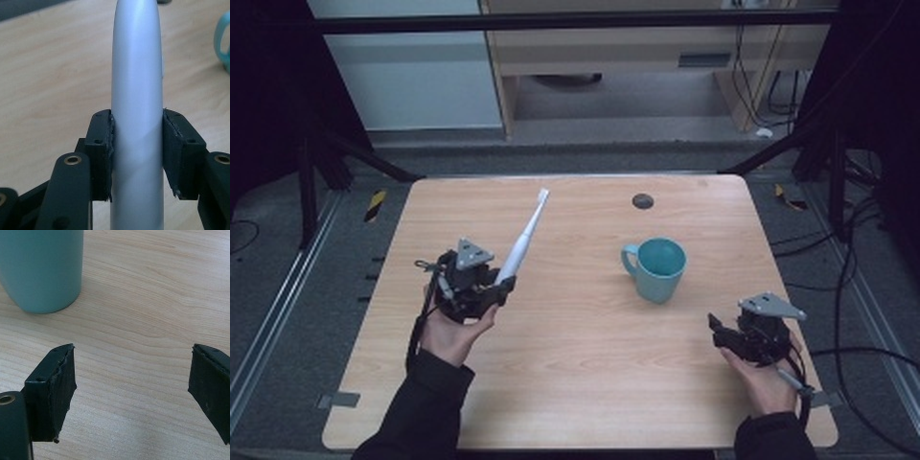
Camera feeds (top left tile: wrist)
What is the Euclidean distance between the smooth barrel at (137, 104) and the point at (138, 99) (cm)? Best guess: 0.3 cm.
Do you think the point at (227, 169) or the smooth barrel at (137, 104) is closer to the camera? Should be the point at (227, 169).
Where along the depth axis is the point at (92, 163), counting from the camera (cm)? It's about 7.5 cm away.
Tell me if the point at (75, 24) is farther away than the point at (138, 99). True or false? true
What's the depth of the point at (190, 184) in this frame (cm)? Depth: 7.8 cm.
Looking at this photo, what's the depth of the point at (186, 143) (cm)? It's roughly 7.4 cm from the lens.
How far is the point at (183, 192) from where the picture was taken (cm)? The point at (183, 192) sits about 7.9 cm away.
